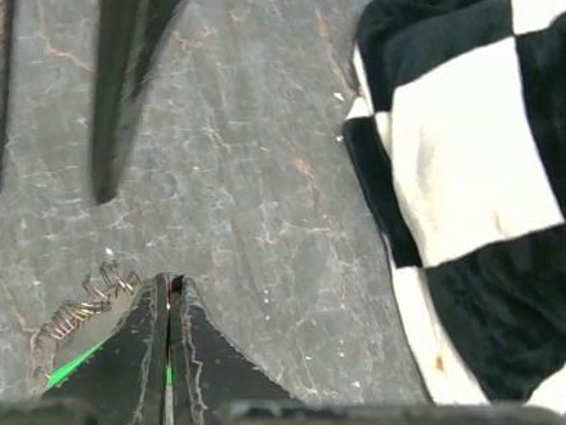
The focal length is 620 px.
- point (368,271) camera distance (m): 0.558
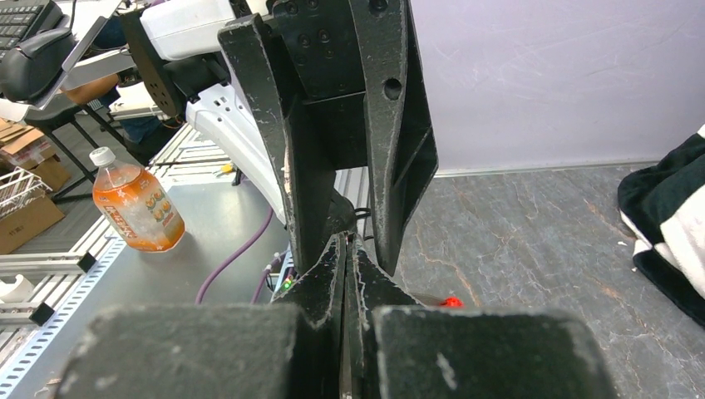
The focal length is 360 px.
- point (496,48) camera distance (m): 0.613
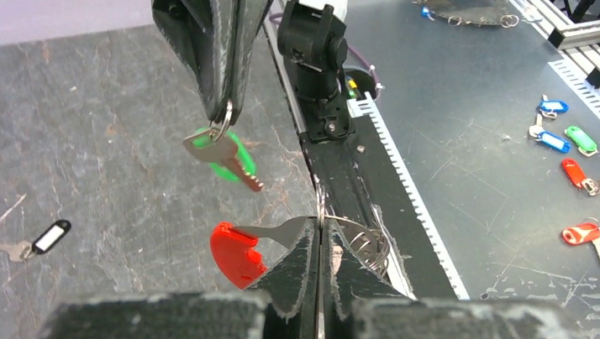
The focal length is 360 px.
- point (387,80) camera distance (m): 0.601
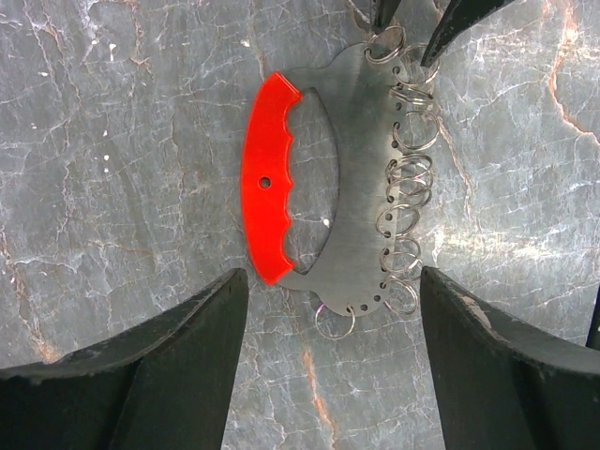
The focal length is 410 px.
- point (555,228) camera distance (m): 0.213
